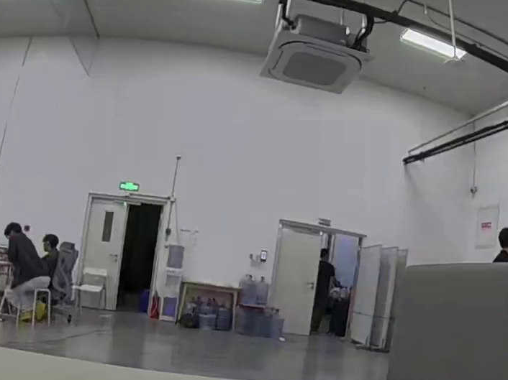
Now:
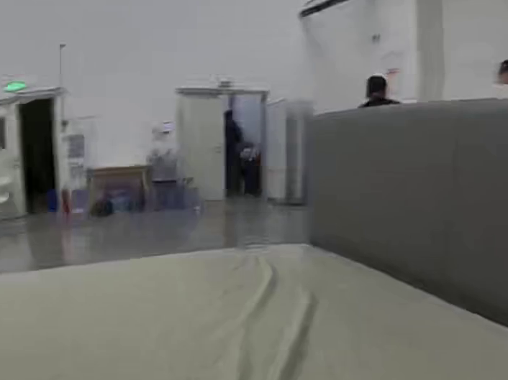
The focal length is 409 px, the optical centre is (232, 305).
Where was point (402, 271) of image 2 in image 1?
out of view
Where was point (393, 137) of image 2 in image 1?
[482, 295]
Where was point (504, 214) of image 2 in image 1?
out of view
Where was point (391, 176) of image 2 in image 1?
[475, 334]
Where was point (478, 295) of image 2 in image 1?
out of view
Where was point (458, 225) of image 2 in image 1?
out of view
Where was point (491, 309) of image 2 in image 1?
out of view
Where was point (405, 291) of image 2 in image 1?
out of view
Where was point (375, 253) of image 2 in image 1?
out of view
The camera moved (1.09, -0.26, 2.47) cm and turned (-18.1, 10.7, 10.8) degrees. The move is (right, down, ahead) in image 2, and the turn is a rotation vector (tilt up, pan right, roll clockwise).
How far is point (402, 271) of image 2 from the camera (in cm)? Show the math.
In image 1: out of view, so can't triangulate
Estimated depth ≈ 114.6 cm
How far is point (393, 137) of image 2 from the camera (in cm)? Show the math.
In image 1: (482, 295)
Lens distortion: too large to triangulate
Estimated depth ≈ 106.9 cm
